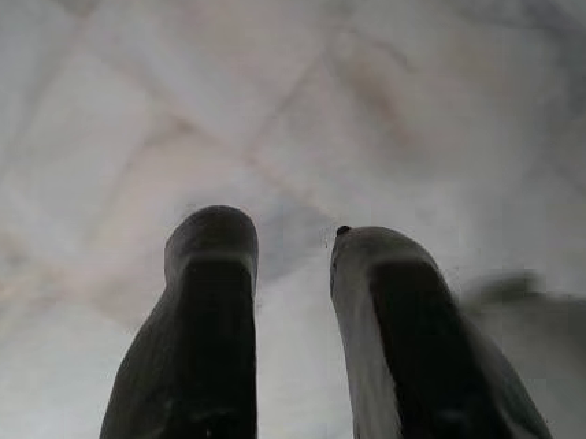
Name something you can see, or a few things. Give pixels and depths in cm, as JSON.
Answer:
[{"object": "marble floor", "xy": [8, 126], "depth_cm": 69.6}]

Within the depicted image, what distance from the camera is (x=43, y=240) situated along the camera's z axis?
678 millimetres

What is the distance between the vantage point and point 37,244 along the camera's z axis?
679 millimetres

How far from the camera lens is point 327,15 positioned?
2.158 ft

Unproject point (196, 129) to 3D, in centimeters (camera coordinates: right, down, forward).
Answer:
(-11.6, -10.9, 66.3)

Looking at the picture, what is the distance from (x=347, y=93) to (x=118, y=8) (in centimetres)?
31.1

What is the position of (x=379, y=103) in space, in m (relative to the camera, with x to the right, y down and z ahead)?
(0.100, -0.136, 0.655)

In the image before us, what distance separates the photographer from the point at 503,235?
65.3 centimetres

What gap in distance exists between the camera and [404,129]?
65.4 centimetres

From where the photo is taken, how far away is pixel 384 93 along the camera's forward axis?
0.655 metres

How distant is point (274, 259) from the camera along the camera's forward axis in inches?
26.09

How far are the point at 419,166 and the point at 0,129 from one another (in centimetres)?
53.2

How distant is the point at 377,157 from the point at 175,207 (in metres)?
0.244

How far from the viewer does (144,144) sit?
666 millimetres

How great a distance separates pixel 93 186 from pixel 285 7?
0.320m
